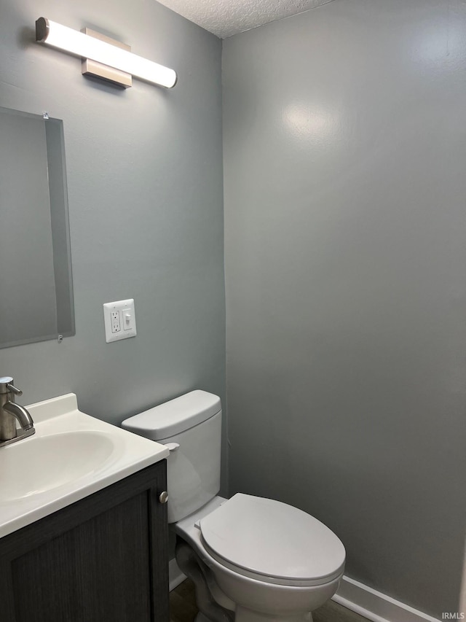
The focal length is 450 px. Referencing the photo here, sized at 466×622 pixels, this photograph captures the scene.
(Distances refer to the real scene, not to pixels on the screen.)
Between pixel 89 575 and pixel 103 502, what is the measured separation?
0.18 meters

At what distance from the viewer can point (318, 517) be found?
1.90 metres

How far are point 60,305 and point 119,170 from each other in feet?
1.67

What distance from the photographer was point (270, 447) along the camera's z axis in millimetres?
2016

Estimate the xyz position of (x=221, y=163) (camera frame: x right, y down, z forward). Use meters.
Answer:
(-0.05, -0.66, 2.00)

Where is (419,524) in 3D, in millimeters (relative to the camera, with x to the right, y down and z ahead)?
(679, 775, 1630)

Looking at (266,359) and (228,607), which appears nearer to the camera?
(228,607)

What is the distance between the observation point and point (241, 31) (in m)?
1.87

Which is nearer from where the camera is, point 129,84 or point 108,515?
point 108,515

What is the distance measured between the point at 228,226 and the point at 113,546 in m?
1.36

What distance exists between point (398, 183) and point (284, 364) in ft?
2.78

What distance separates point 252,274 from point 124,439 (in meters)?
0.97

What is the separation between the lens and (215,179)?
1.98 metres

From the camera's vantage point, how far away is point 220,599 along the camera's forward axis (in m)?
1.55

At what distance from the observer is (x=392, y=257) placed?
1601mm

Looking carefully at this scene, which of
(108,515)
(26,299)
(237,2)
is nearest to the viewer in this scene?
(108,515)

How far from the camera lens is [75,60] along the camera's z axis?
1.38m

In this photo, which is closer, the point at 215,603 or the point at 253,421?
the point at 215,603

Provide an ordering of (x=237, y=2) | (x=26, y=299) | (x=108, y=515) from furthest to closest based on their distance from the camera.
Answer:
(x=237, y=2) > (x=26, y=299) > (x=108, y=515)

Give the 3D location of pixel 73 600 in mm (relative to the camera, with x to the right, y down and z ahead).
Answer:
(-373, 678, 1052)

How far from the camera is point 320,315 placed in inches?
70.9

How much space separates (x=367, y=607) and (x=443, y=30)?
2.08 m

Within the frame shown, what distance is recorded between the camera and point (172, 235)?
1.79 metres
